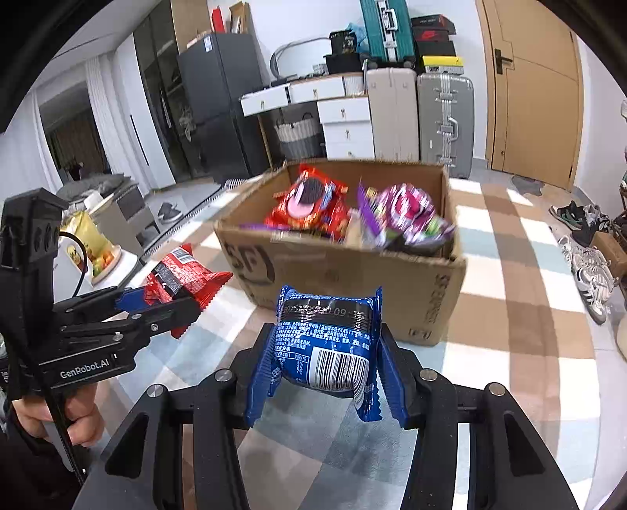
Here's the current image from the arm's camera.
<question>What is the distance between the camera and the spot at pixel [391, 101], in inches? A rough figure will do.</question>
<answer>Roughly 54 inches.</answer>
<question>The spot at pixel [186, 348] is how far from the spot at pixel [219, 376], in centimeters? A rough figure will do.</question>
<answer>Roughly 26 centimeters.</answer>
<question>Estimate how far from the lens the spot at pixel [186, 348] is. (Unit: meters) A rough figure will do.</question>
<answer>Roughly 0.28 meters.</answer>
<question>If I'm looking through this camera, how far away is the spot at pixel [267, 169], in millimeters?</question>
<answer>Roughly 2345 millimeters.</answer>
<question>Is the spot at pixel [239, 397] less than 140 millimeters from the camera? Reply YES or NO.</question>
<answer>YES.</answer>
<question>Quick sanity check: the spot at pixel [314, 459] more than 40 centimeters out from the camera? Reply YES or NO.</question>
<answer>NO.</answer>
